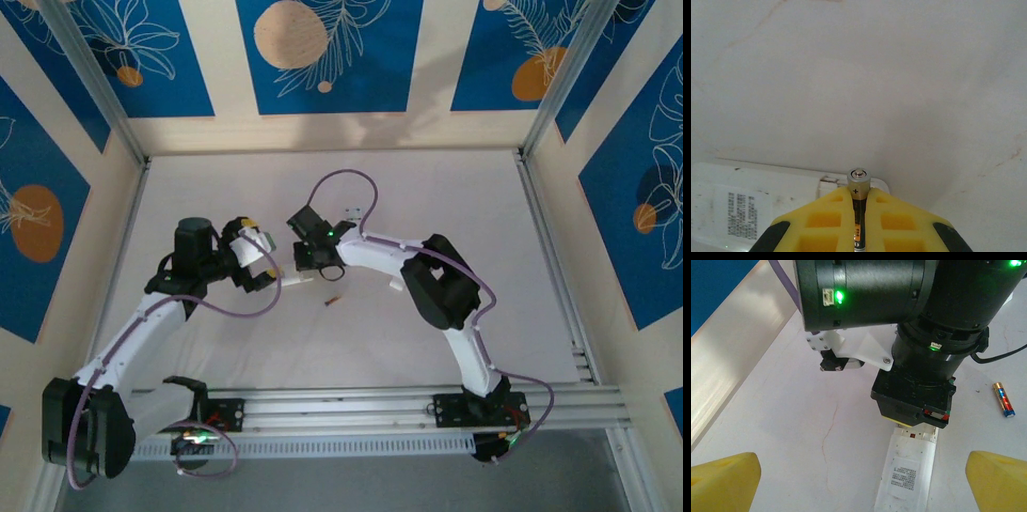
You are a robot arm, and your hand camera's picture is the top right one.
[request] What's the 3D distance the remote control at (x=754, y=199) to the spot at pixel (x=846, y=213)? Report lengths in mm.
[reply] 74 millimetres.
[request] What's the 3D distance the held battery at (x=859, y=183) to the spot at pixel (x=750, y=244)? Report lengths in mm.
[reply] 86 millimetres.
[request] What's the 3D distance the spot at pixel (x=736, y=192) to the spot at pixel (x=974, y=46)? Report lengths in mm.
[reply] 153 millimetres.
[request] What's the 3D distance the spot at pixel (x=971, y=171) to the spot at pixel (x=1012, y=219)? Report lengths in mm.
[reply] 29 millimetres.
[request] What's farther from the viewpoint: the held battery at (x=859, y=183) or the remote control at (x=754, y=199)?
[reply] The remote control.
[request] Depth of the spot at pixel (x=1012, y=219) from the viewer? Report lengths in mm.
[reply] 100 millimetres.
